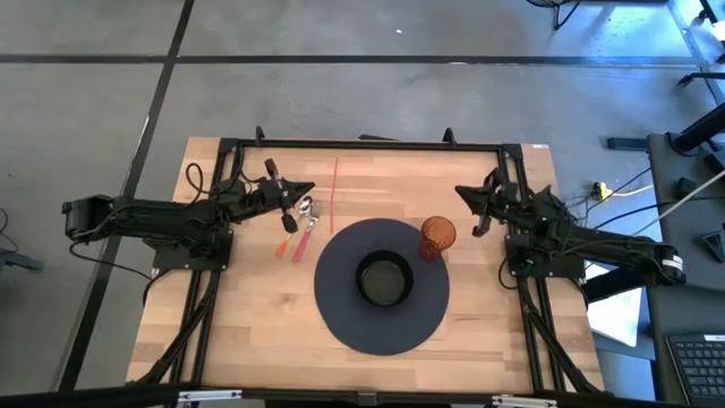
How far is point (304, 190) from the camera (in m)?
0.879
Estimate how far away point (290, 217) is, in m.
0.845
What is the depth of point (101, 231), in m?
0.722
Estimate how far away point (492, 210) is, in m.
0.859
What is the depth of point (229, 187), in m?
0.780
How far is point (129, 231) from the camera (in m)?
0.792
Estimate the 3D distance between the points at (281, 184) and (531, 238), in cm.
65.3
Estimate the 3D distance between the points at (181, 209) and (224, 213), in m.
0.091
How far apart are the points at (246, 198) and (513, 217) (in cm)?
62.4
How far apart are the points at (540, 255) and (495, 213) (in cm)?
18.4
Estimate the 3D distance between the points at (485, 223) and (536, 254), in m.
0.216
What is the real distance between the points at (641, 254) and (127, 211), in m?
1.081
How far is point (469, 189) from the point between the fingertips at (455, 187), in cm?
3.3
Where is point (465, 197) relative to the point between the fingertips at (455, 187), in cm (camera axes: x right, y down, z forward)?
2.2, 2.5, -0.2
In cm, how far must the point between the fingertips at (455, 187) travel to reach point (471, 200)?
4.8
